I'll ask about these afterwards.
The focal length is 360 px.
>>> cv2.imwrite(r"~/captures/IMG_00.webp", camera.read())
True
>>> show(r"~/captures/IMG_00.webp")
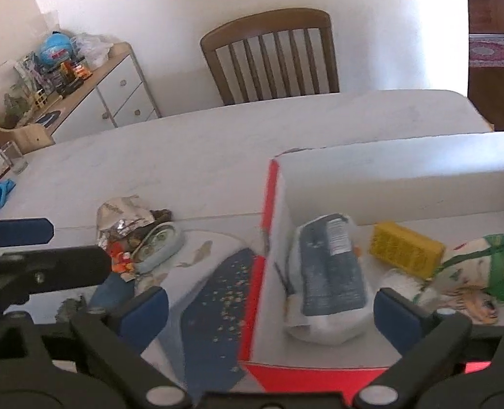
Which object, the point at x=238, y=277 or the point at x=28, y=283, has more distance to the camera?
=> the point at x=238, y=277
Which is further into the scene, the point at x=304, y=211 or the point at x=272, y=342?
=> the point at x=304, y=211
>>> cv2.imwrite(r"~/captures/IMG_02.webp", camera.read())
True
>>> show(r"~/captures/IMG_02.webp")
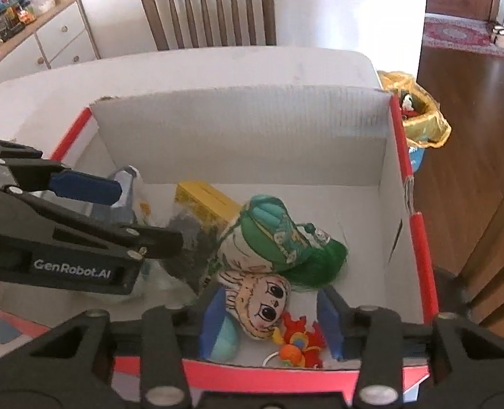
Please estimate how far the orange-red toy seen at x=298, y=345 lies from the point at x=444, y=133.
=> around 112.1 cm
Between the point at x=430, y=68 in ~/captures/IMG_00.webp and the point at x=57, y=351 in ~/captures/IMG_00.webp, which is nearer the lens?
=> the point at x=57, y=351 in ~/captures/IMG_00.webp
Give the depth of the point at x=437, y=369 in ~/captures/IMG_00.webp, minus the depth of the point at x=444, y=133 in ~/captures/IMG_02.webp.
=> -103.6 cm
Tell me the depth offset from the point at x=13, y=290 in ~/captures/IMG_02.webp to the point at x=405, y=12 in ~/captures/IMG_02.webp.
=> around 83.5 cm
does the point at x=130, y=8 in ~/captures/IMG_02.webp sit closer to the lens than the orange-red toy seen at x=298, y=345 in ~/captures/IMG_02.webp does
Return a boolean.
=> false
